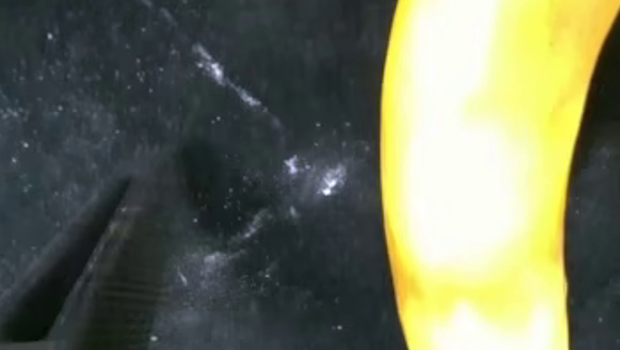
Identify the one closer to the camera: pixel (x=61, y=249) or pixel (x=286, y=269).
Answer:
pixel (x=61, y=249)
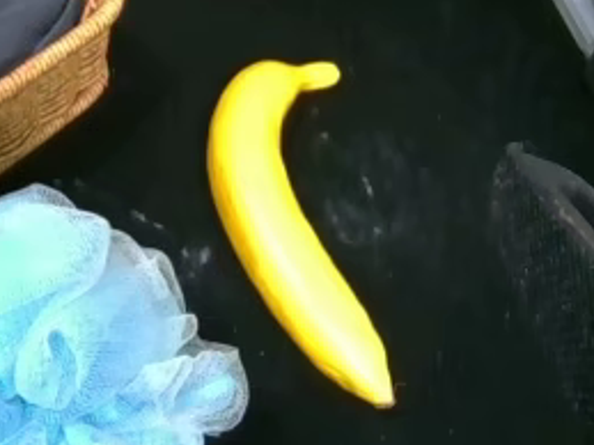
Identify the one closer to the camera: the pouf @ (x=49, y=400) or the banana @ (x=287, y=237).
Answer:
the pouf
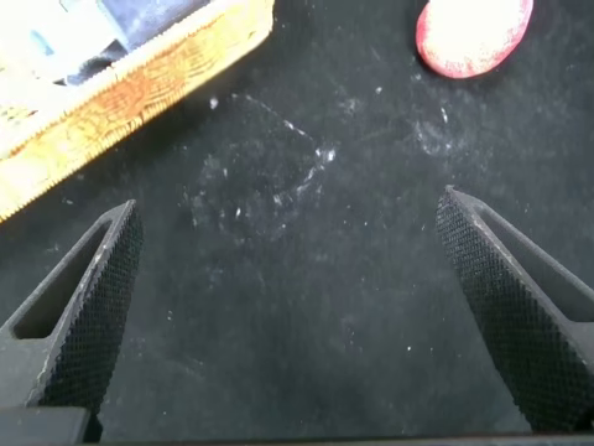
Identify the one closer to the camera: pixel (x=207, y=218) or pixel (x=390, y=79).
Answer:
pixel (x=207, y=218)
